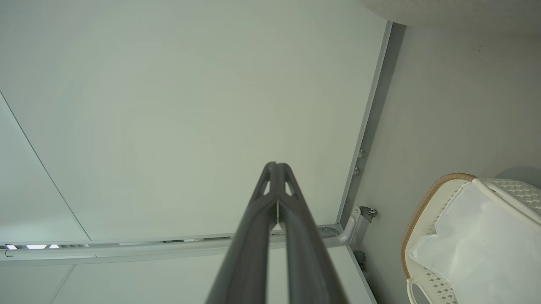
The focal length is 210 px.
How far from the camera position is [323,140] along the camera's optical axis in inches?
30.32

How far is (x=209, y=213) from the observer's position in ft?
2.988

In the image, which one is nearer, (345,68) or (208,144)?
(345,68)

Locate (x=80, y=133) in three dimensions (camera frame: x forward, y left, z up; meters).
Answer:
(0.673, 0.636, 0.059)

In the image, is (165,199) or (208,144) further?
(165,199)

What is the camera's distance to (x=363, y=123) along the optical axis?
0.746 m

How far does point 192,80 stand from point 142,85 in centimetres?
15.2

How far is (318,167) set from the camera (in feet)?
2.724

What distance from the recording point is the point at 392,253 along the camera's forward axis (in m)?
0.717

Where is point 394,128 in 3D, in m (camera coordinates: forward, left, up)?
(0.695, -0.418, 0.075)

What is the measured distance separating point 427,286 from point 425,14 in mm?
517

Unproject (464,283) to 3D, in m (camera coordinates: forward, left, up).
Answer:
(0.396, -0.393, -0.269)

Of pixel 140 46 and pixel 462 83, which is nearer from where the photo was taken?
pixel 462 83

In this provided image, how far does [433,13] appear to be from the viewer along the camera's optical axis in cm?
24.4

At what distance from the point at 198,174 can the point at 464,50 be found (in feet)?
2.831

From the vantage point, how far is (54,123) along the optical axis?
2.121ft

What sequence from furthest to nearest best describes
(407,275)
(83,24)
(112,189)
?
1. (112,189)
2. (83,24)
3. (407,275)

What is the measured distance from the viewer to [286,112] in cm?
70.5

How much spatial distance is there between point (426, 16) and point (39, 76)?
3.096 ft

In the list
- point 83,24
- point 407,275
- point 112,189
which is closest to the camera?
point 407,275

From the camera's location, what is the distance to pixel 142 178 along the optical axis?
78.6 cm

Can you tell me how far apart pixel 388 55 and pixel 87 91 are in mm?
932

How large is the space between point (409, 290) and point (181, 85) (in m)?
0.791
